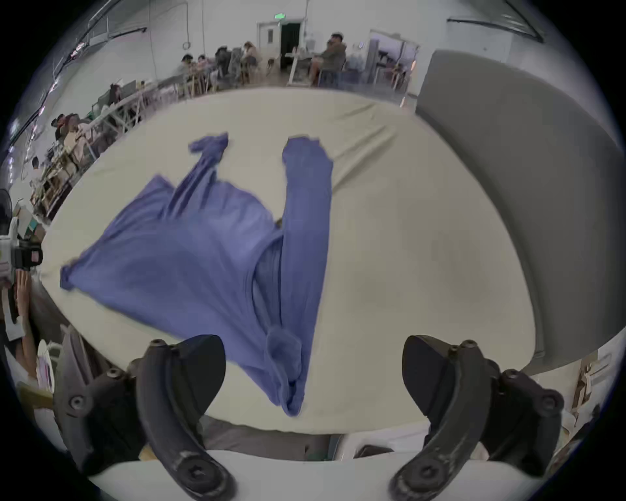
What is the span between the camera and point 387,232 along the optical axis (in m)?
0.30

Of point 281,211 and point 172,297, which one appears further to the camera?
point 281,211

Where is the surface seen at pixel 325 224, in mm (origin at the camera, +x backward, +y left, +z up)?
(-291, -21, 41)

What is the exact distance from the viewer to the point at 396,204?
33.7cm

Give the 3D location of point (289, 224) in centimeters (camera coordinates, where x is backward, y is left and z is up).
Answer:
(-27.3, 3.5, 3.9)

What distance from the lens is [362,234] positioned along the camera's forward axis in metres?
0.29

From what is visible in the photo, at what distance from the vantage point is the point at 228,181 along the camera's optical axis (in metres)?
0.34

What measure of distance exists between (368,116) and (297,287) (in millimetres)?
775

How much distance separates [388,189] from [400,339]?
11.53 inches

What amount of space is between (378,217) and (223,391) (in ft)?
1.16

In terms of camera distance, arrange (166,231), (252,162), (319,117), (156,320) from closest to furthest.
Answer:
(156,320)
(166,231)
(252,162)
(319,117)

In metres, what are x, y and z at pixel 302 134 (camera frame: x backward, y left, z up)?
(-0.468, 0.031, 0.336)

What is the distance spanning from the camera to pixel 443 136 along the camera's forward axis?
0.63 m

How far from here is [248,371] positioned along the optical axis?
18.2 centimetres

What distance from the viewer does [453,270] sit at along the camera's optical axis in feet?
0.88

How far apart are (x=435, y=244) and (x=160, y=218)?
1.712 feet

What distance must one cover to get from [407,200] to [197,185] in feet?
1.44

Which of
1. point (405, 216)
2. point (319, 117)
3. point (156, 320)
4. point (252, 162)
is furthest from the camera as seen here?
point (319, 117)

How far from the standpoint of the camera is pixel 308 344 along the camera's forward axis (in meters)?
0.20

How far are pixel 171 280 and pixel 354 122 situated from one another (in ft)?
2.33

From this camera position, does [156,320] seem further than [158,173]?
No

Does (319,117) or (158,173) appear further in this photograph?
(319,117)

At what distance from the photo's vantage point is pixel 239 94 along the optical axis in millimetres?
809
